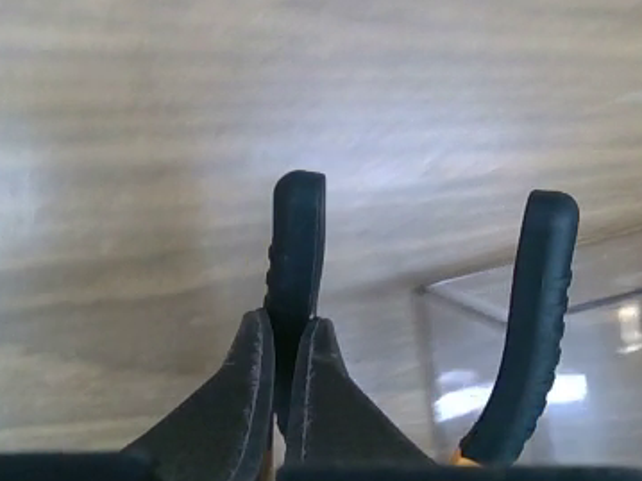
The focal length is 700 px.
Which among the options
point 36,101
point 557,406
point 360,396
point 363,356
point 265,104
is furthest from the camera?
point 557,406

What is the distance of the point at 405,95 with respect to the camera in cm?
22.5

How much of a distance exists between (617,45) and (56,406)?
22.3cm

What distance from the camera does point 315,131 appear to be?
0.713 ft

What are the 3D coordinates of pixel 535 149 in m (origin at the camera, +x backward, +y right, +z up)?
(-0.243, 0.075, 0.032)

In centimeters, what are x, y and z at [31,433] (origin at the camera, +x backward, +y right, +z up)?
(-20.1, -8.4, -5.6)

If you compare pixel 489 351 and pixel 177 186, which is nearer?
pixel 177 186

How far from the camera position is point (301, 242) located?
13.5 centimetres

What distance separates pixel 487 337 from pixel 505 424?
0.351 feet

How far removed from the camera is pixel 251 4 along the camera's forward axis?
8.13 inches

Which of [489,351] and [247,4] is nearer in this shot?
[247,4]

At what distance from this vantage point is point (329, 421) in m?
0.089

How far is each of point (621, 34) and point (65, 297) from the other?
208mm

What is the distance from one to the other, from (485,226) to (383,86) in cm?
6.0

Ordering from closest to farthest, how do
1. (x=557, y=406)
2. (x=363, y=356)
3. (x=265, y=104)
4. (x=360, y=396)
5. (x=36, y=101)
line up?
(x=360, y=396), (x=36, y=101), (x=265, y=104), (x=363, y=356), (x=557, y=406)

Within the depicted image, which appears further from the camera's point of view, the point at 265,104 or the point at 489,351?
the point at 489,351

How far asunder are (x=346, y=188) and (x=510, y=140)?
0.062m

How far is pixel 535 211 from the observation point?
137mm

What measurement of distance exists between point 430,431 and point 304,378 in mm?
151

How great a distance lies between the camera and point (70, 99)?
194mm

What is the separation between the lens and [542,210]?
0.137m

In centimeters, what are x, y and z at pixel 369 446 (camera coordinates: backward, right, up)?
(-8.0, 0.6, -2.4)

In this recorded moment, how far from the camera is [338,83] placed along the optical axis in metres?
0.218
